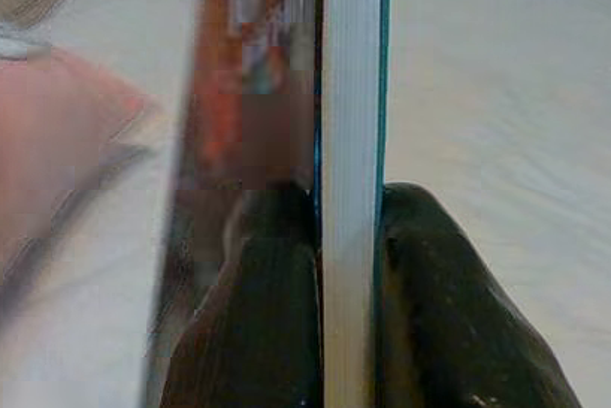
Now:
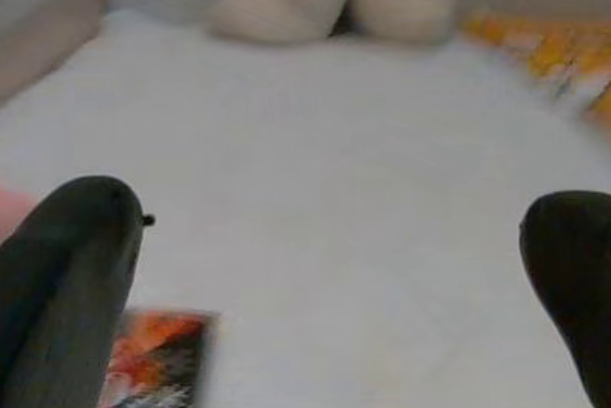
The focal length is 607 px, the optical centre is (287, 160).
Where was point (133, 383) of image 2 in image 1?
hidden
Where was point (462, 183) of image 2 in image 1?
[545, 94]
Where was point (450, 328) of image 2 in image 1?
[545, 231]
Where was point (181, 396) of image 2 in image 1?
hidden
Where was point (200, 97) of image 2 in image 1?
out of view
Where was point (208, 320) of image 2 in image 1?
hidden
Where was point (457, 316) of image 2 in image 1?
[552, 221]
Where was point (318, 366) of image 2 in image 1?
hidden
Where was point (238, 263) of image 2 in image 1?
hidden
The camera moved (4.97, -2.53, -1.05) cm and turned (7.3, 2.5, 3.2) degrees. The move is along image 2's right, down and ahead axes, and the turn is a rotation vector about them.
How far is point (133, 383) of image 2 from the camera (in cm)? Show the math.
Match in image 1: hidden, so can't triangulate
Depth by eye ≈ 35.0 cm
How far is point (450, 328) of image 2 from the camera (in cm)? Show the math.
Match in image 1: (545, 231)
Lens distortion: small
Corrected for the turn = (545, 231) rotated by (-7.3, -2.5, -3.2) degrees = (525, 295)
Shift in x = 525 − 450 = 75 px
Pixels from centre = 525 − 287 = 238 px
Depth = (focal length × move right − pixels from centre × move ahead) / shift = (607 × 4.97 − 238 × (-1.05)) / 75 = (3016.79 − (-249.9)) / 75 = 3266.69 / 75 = 43.6 cm
